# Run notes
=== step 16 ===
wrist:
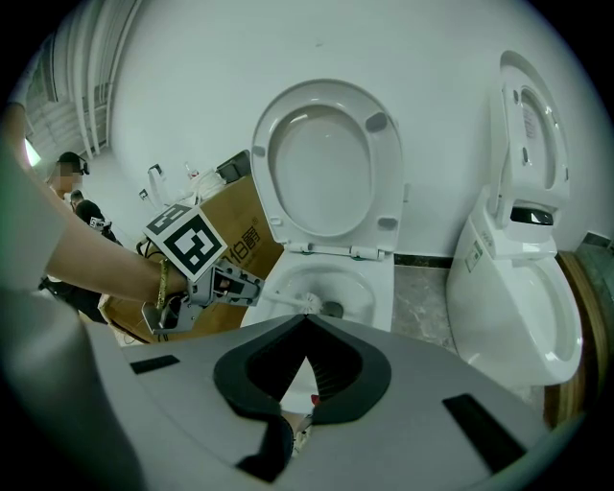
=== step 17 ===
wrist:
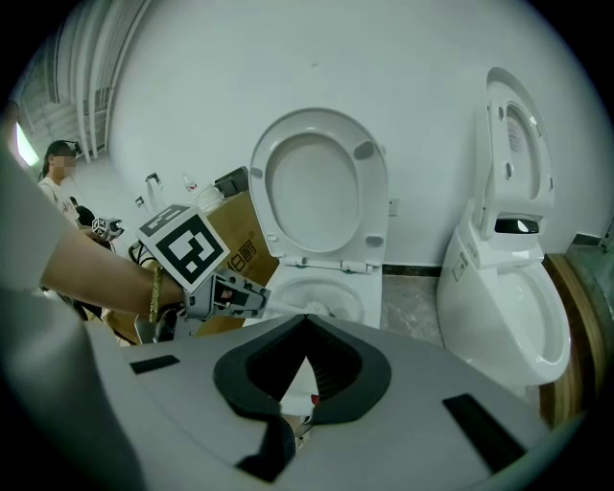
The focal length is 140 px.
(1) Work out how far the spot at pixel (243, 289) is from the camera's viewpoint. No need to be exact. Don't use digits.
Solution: One hundred ninety-one millimetres
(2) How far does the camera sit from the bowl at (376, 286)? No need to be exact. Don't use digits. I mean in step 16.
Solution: Three hundred thirty-one millimetres
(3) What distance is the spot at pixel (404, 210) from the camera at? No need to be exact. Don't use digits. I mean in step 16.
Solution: Five hundred seventy-three millimetres
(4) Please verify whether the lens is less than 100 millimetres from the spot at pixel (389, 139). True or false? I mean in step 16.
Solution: False
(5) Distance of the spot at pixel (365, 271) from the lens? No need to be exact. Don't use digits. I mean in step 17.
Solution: Three hundred ninety-three millimetres
